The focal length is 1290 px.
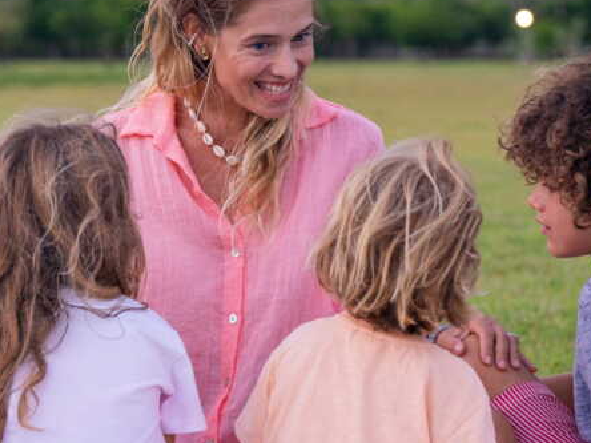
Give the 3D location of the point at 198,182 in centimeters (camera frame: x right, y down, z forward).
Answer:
(-29, -11, 382)

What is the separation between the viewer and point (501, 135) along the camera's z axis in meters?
3.50

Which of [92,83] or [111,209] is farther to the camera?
[92,83]

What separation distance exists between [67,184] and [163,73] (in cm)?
118

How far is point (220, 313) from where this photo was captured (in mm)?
3730

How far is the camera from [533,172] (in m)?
3.31

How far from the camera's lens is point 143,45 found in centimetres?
398

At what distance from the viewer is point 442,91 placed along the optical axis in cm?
3614

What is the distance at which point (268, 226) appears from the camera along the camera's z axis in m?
3.74

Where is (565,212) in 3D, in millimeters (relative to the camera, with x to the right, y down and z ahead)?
(669, -24, 3244)

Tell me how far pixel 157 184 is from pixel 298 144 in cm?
44

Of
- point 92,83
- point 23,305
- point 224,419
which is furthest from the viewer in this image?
point 92,83

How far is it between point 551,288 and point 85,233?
5.30m

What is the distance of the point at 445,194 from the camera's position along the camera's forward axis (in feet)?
9.04

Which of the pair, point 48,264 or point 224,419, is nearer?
point 48,264

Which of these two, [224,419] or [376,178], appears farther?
[224,419]

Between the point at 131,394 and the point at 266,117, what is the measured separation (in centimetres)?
127

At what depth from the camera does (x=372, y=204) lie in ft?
9.06

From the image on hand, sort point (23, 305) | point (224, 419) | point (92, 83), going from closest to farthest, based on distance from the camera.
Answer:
point (23, 305) → point (224, 419) → point (92, 83)

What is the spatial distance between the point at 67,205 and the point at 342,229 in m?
0.60

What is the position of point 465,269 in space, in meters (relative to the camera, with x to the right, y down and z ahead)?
(0.36, 0.10, 2.80)

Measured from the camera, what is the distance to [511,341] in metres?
3.42

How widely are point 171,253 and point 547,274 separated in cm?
480
